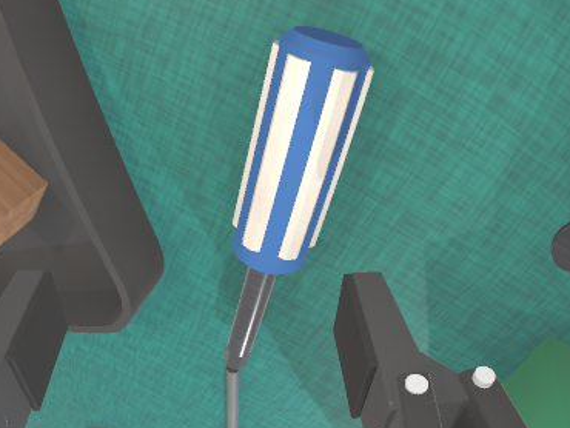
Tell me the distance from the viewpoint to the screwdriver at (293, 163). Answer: Around 118 millimetres.
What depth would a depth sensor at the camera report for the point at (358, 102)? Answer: Around 116 millimetres.
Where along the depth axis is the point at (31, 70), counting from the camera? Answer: Around 122 millimetres.
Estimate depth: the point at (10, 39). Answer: Around 114 millimetres.
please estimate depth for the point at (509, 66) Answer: Around 114 millimetres.
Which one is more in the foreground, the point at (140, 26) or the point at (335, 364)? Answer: The point at (140, 26).
